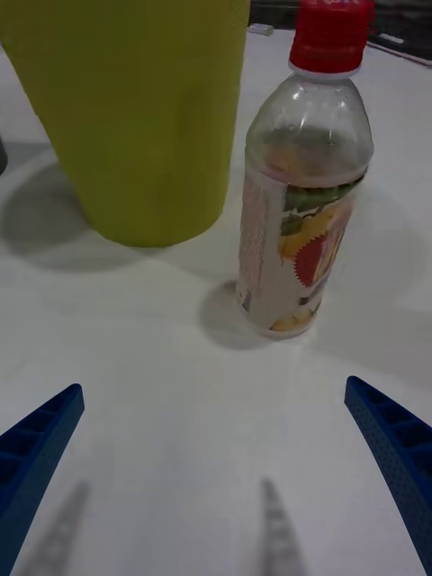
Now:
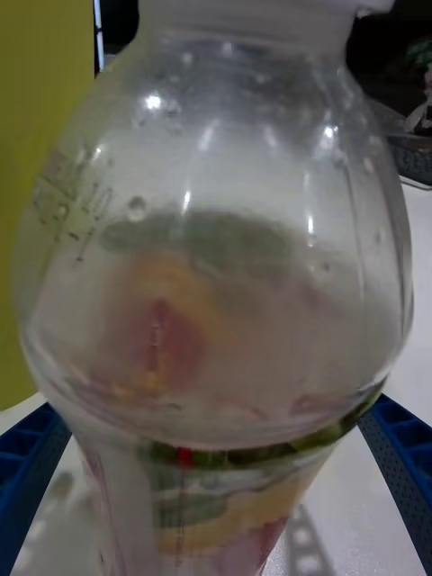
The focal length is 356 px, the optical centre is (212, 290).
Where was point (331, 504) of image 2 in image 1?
[363, 304]
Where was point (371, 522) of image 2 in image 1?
[385, 314]
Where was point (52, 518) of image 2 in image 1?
[212, 289]
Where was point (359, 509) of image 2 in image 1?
[380, 309]
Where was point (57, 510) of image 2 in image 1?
[213, 286]
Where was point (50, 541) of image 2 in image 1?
[212, 296]
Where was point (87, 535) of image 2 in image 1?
[229, 297]
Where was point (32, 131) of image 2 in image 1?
[220, 79]
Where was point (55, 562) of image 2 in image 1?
[215, 303]
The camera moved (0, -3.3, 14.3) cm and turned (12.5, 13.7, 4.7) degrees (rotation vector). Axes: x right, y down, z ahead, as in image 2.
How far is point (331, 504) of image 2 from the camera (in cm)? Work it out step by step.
Match in image 1: (363, 304)
Lens distortion: small
Corrected for the turn = (363, 304) rotated by (-12.5, -13.7, -4.7) degrees = (277, 372)
Shift in y = 372 − 504 = -132 px
Pixels from centre = 372 − 290 = 82 px
Depth = (focal length × move down − pixels from centre × move ahead) / shift = (356 × (-3.3) − 82 × 14.3) / (-132) = (-1174.8 − 1172.6) / (-132) = -2347.4 / (-132) = 17.8 cm
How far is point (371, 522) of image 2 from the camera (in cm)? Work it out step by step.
Match in image 1: (385, 314)
Lens distortion: too large to triangulate
Depth ≈ 16.7 cm
